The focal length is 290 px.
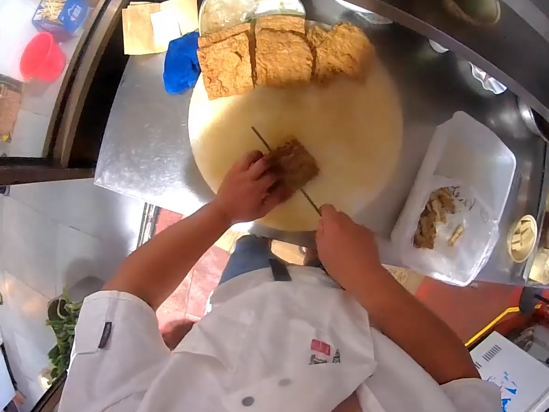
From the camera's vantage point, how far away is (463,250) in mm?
669

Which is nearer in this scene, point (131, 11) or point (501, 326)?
point (131, 11)

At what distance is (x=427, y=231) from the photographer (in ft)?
2.177

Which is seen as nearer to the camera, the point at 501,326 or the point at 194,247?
the point at 194,247

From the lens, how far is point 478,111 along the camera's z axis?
2.417 feet

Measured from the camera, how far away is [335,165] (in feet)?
1.978

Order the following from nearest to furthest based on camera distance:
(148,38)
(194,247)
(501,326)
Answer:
(194,247), (148,38), (501,326)

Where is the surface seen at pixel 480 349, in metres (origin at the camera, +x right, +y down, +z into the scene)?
(1.618, 1.198, 1.619)

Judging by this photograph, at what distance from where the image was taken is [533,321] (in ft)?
5.677

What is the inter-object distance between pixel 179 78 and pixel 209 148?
193 millimetres

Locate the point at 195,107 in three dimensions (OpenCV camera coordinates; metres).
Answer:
(-0.166, -0.201, 0.548)

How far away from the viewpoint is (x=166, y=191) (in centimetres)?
65.1

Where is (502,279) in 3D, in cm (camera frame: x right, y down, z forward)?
(84.7, 30.0, 79.2)

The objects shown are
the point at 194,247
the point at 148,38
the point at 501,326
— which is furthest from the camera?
the point at 501,326

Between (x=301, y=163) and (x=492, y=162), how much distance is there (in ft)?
1.717

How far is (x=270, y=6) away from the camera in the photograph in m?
0.562

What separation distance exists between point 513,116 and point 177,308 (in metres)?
1.967

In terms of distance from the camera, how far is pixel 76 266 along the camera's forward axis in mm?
1465

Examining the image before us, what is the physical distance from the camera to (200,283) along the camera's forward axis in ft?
5.100

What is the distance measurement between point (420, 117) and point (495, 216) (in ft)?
1.185

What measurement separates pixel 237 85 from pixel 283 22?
0.559 feet

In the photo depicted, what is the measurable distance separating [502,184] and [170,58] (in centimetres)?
92.1
